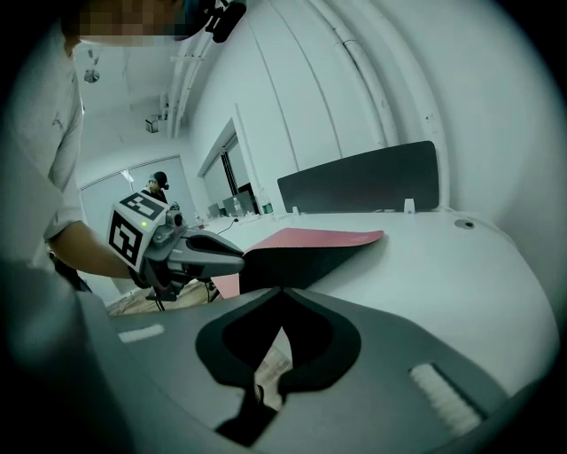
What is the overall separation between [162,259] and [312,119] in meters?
0.865

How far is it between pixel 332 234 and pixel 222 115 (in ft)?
5.510

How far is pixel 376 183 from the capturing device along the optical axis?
460 mm

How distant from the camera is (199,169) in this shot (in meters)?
2.257

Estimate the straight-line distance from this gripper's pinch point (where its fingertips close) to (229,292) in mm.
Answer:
266

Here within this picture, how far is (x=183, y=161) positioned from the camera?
7.751 ft

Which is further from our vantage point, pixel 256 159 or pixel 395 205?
pixel 256 159

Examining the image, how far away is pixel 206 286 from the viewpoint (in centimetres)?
153.3

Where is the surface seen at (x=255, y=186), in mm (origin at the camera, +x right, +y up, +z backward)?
(-264, 341, -1187)

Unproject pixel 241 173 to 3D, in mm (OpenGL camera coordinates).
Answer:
(-571, 671, -1672)

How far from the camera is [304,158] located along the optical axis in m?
0.779

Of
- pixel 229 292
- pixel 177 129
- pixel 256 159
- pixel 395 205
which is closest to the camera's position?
pixel 229 292

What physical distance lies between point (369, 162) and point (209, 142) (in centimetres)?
206.0

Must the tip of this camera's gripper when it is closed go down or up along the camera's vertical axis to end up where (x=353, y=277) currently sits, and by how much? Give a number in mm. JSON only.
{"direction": "down", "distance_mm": 57}

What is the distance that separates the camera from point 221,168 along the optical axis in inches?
74.85

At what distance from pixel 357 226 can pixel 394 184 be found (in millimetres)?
221

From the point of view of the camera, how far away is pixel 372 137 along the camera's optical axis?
16.60 inches

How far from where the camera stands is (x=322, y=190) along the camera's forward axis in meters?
0.648

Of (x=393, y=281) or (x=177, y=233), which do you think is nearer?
(x=177, y=233)

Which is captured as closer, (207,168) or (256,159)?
(256,159)

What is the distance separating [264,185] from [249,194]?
16.7cm

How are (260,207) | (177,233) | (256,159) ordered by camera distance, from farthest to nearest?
(260,207), (256,159), (177,233)

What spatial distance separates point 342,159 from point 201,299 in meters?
1.887

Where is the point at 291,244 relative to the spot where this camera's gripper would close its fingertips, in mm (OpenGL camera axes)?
(30, -20, -367)

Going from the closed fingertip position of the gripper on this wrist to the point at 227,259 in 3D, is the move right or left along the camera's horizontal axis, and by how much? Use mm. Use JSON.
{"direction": "left", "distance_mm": 73}

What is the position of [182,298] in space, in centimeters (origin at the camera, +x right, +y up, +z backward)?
(-135.3, -98.5, -138.2)

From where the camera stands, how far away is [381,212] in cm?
49.4
